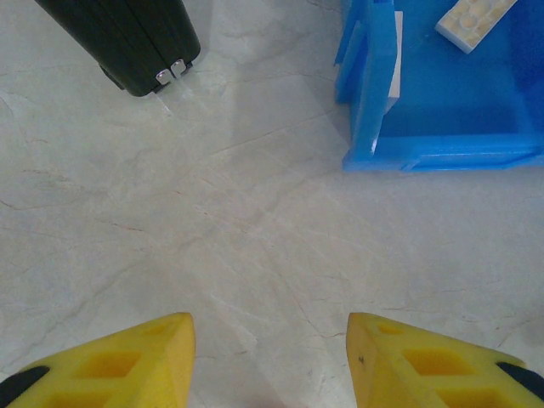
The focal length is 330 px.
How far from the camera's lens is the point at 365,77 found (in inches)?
6.41

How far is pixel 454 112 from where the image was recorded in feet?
0.833

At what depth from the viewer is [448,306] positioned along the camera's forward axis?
242mm

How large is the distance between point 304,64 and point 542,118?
0.570ft

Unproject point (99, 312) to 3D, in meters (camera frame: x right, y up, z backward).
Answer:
(-0.126, -0.081, -0.250)

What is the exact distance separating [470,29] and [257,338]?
0.275 metres

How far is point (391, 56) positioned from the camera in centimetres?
15.0

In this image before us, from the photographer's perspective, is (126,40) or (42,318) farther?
(42,318)

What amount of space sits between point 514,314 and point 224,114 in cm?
26.3

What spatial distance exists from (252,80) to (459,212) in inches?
7.43

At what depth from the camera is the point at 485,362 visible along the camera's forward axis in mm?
63

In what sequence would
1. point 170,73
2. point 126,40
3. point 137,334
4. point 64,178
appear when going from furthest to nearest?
point 64,178
point 170,73
point 126,40
point 137,334

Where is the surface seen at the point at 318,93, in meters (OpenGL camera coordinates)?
(0.040, 0.088, -0.263)

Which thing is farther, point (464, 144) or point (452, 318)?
point (452, 318)

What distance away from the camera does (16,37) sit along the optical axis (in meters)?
0.276

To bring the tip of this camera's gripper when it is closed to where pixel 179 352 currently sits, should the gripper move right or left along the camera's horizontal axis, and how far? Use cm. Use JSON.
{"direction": "left", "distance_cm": 2.2}

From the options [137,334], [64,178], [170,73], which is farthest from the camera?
[64,178]

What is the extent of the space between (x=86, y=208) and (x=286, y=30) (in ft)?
0.700

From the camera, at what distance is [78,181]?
261 mm

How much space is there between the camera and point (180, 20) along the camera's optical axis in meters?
0.207

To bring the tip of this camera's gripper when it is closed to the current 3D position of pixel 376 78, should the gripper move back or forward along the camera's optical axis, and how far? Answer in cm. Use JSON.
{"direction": "forward", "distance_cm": 6.5}

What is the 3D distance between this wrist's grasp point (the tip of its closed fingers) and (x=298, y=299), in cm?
15.9

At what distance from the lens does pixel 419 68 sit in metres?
0.259

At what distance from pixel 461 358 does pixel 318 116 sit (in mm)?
220

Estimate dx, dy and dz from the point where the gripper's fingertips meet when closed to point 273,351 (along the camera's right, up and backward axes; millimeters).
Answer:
(4, -72, -150)

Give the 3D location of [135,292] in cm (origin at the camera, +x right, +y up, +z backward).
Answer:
(-9.9, -6.6, -25.1)

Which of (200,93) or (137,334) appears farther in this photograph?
(200,93)
